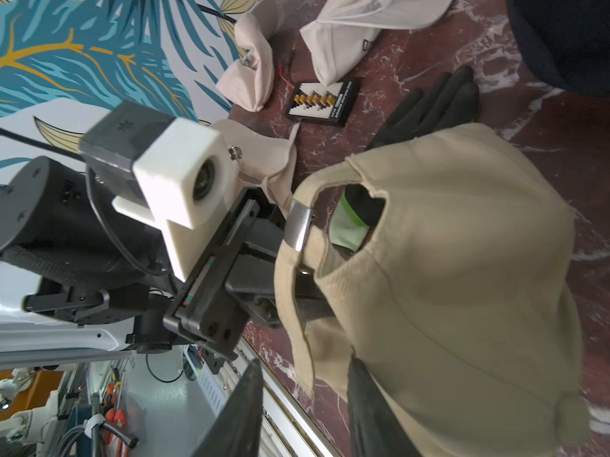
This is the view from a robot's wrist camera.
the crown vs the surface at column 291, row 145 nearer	not in the image
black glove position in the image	column 439, row 107
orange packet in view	N
